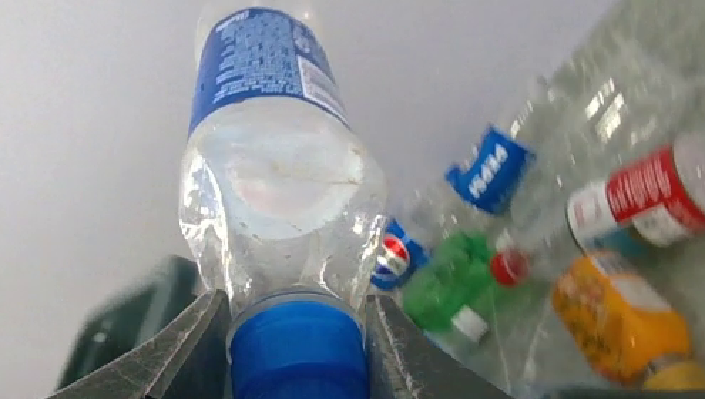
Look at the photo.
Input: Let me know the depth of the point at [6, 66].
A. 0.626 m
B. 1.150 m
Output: A
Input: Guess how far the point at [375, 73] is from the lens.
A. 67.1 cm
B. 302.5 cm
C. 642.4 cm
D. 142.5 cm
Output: A
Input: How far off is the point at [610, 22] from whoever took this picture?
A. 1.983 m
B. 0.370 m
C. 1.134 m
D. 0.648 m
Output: D
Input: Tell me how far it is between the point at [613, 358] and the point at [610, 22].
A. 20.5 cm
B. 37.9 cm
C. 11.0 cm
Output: B
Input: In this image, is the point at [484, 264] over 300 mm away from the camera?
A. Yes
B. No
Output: A
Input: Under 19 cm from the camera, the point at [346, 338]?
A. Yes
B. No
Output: A
